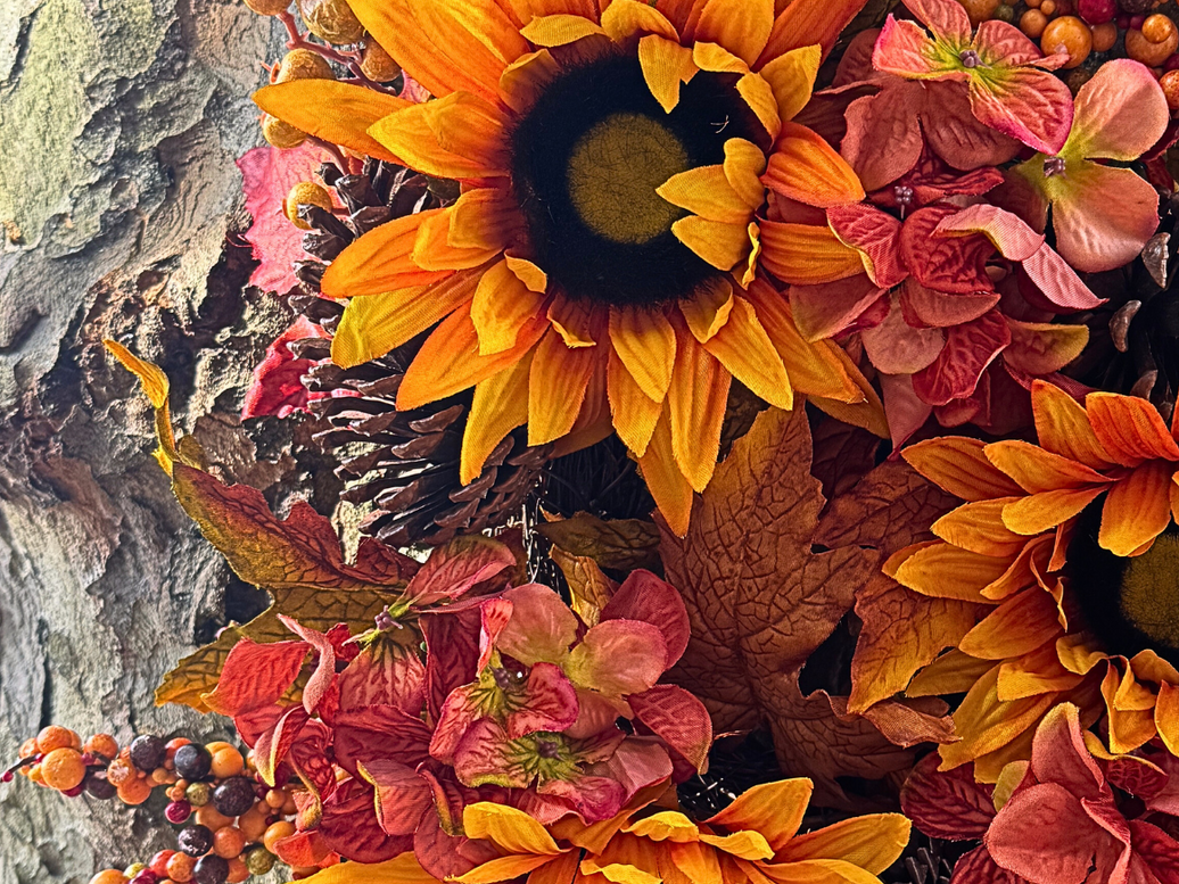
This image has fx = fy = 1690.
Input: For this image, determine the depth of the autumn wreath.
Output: Approx. 48.4 cm
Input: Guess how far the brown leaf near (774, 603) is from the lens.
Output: Approx. 49.1 cm
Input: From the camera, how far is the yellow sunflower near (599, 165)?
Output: Approx. 45.2 cm
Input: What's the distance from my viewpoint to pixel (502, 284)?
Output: Approx. 45.4 cm
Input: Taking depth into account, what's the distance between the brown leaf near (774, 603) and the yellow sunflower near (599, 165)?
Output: Approx. 13.5 cm
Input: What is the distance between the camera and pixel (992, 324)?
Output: Approx. 44.9 cm
